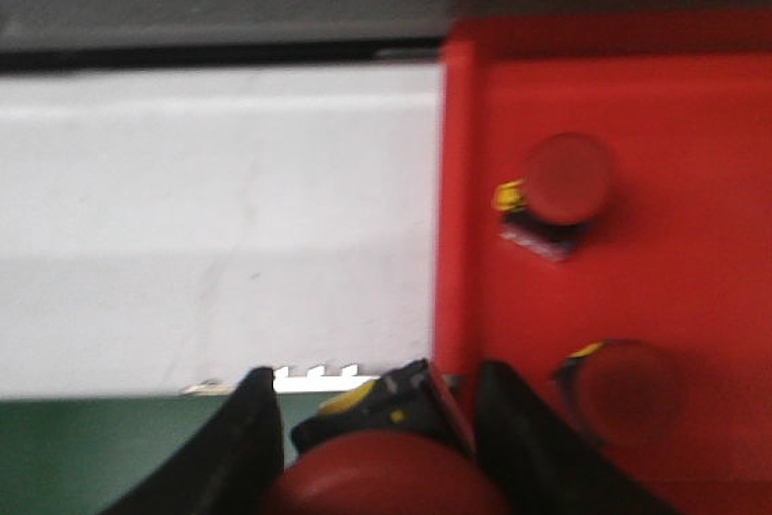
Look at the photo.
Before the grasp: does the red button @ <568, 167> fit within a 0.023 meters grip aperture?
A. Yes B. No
B. No
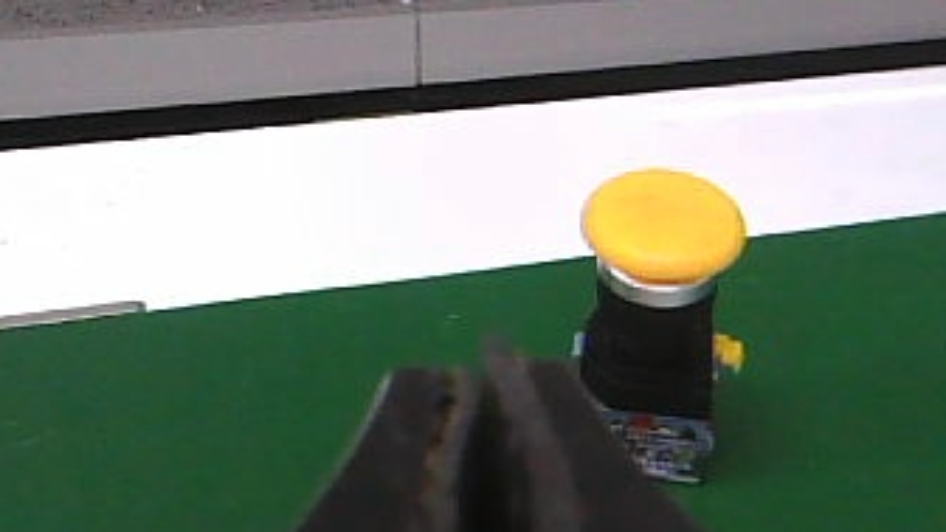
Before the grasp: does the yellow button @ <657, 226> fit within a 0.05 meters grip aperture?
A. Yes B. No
A. Yes
